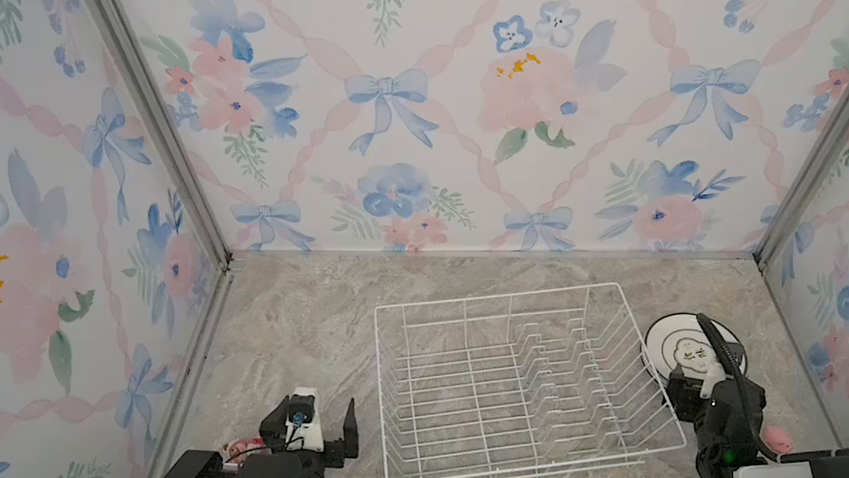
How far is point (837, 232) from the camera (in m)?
1.042
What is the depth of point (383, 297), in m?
1.161
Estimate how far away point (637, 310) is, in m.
1.142
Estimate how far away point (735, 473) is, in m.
0.694
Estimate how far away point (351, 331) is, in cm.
110.3
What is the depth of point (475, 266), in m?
1.213
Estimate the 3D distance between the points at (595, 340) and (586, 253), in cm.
25.8
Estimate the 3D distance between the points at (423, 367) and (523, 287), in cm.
28.4
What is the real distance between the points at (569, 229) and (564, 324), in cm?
23.4
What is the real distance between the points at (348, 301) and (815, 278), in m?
0.917
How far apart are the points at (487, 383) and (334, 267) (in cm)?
43.0
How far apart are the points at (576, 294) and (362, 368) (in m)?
0.455
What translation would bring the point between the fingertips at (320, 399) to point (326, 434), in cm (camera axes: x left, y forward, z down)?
0.8, 7.5, 7.2
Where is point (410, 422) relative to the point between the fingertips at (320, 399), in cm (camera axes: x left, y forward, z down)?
-13.4, 7.0, 5.0
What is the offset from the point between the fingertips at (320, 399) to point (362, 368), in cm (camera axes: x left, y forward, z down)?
-3.8, 15.9, -3.2
